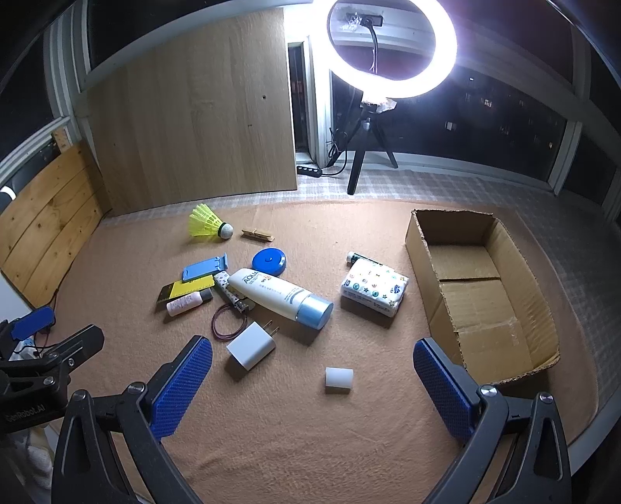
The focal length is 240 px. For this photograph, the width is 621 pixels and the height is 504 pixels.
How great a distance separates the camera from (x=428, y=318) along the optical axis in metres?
0.27

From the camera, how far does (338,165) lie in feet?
1.83

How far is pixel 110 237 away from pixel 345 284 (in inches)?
23.73

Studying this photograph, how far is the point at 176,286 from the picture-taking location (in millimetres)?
336

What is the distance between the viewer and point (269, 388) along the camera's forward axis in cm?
24.0

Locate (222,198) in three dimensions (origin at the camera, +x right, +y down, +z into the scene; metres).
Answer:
(-0.203, -0.160, 0.503)

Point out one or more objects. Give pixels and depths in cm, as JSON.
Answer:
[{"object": "blue stand", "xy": [204, 268], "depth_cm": 35.4}, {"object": "wooden clothespin", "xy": [257, 233], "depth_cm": 39.2}, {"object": "small pink bottle", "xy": [186, 303], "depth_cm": 30.1}, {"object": "cardboard box", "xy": [481, 295], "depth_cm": 28.9}, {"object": "tissue pack", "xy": [375, 287], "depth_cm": 28.6}, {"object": "white charger", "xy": [250, 345], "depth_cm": 25.3}]

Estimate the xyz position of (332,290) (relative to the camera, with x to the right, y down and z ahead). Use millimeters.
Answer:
(28, 30, 322)

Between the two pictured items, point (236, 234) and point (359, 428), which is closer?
point (359, 428)

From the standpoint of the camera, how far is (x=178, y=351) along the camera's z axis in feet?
0.89

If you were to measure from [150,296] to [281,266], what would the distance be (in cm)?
23.1

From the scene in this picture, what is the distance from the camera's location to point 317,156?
544 millimetres

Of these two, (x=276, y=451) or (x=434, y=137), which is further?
(x=434, y=137)

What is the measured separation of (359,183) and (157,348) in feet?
1.65

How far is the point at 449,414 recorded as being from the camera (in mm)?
65

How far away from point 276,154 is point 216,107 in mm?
167

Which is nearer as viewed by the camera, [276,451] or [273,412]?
[276,451]

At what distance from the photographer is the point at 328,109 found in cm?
45.8
